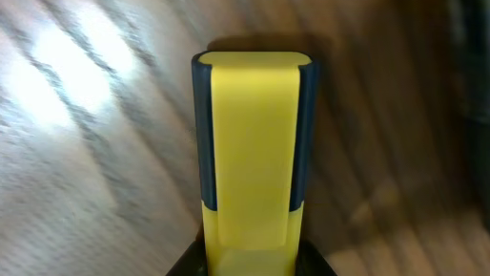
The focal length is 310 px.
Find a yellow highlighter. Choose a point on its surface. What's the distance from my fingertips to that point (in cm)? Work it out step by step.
Where the fingertips would meet: pixel (244, 256), depth ≈ 9.5 cm
Yellow highlighter: pixel (253, 85), depth ≈ 5.8 cm
Forward = object depth - fingertip depth = 5.8 - 9.5 = -3.7 cm
Right of the fingertips ≈ 0.2 cm
Down from the fingertips ≈ -4.5 cm
Total distance = sqrt(forward^2 + right^2 + down^2) = sqrt((-3.7)^2 + 0.2^2 + (-4.5)^2) = 5.8 cm
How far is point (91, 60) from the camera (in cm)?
6.6
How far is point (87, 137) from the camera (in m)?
0.075
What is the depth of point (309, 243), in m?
0.088
